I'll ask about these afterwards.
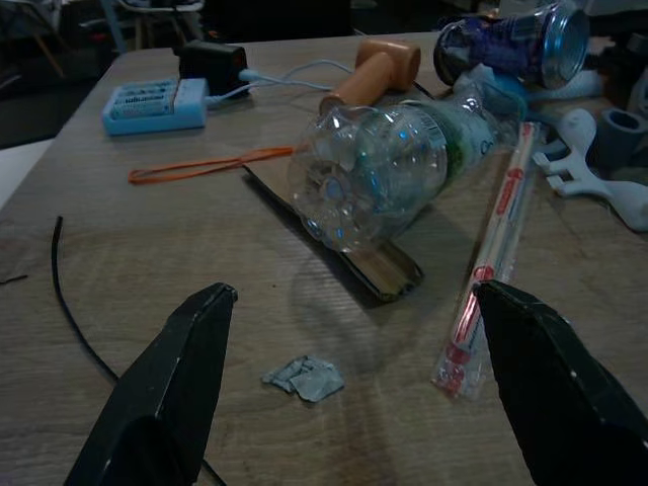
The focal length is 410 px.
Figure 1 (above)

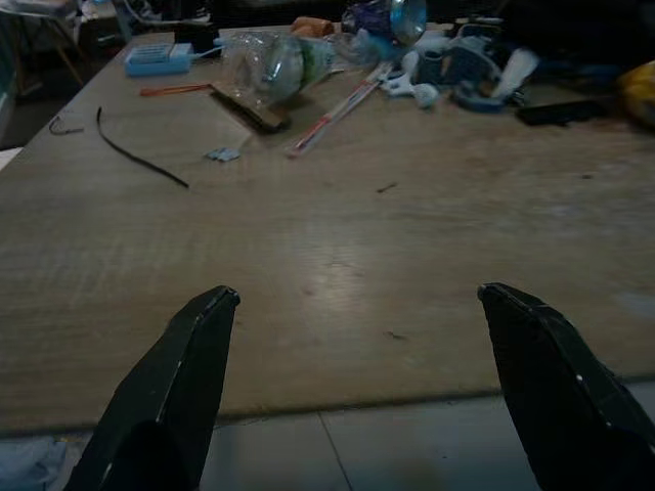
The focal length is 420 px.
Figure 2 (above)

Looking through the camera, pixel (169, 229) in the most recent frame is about 29.6 cm away.
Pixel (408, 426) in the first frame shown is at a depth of 16.8 cm.
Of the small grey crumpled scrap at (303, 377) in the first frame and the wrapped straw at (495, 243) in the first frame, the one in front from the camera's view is the small grey crumpled scrap.
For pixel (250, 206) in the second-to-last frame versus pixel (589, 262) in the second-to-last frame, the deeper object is pixel (250, 206) in the second-to-last frame.
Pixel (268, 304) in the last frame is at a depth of 23.5 cm.
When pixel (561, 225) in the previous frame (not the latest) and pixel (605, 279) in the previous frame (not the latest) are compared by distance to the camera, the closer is pixel (605, 279) in the previous frame (not the latest).
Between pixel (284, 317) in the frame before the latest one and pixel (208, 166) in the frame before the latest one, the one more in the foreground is pixel (284, 317) in the frame before the latest one.
